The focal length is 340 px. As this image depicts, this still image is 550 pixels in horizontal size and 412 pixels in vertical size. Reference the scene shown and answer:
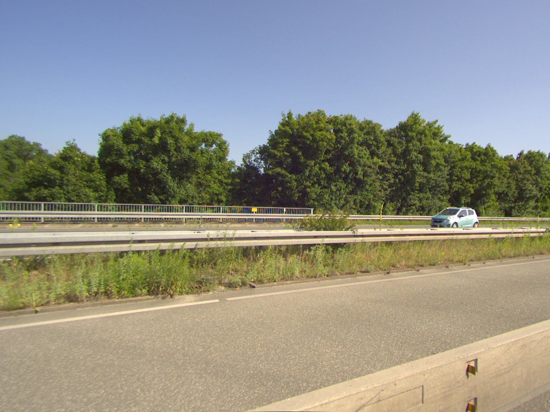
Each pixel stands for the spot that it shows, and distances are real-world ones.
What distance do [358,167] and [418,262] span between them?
22.1 m

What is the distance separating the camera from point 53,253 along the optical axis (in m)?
5.84

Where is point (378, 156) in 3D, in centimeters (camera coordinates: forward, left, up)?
(3245, -1008, 467)

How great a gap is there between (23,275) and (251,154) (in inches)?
1123

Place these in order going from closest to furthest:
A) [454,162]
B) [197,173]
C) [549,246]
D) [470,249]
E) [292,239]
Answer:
1. [292,239]
2. [470,249]
3. [549,246]
4. [197,173]
5. [454,162]

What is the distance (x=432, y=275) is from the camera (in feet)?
25.9

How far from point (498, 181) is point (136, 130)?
3991 centimetres

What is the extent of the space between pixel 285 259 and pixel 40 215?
14.9 m

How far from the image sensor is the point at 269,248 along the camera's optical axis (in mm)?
8140

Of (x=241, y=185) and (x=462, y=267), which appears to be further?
(x=241, y=185)

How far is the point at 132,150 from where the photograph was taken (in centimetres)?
2226

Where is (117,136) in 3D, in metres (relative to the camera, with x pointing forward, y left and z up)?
(22.17, 10.06, 4.25)

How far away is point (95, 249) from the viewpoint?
20.1ft

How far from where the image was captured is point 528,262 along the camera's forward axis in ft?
32.6

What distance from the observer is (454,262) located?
9321 mm

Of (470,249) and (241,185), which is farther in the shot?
(241,185)

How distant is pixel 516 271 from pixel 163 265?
335 inches

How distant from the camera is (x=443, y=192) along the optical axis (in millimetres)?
37957

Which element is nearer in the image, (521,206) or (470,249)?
(470,249)

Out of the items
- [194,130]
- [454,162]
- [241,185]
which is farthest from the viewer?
[454,162]

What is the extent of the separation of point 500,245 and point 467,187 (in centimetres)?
3118

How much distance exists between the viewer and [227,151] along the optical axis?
27.3m

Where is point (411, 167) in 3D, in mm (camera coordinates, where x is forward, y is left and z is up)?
(32971, -13551, 3689)
